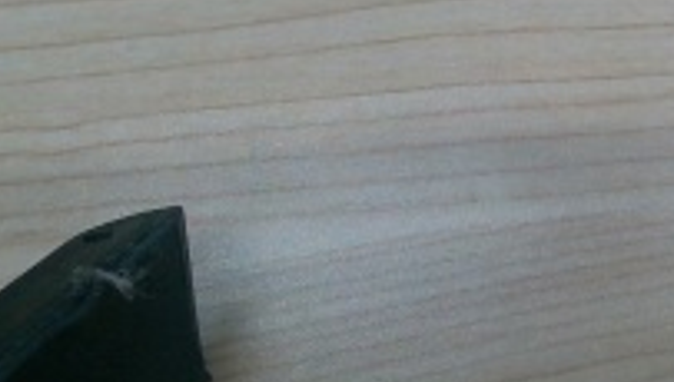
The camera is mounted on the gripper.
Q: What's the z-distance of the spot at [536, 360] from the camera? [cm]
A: Approx. 9.4 cm.
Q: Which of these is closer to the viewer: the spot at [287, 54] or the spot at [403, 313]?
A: The spot at [403, 313].
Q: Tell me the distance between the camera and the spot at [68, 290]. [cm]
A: Approx. 7.3 cm.
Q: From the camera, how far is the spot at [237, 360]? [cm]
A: Approx. 10.1 cm.
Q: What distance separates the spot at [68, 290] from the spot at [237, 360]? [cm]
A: Approx. 3.3 cm.
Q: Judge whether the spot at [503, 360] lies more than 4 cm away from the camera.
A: Yes.
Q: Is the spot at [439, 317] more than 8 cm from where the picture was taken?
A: Yes.
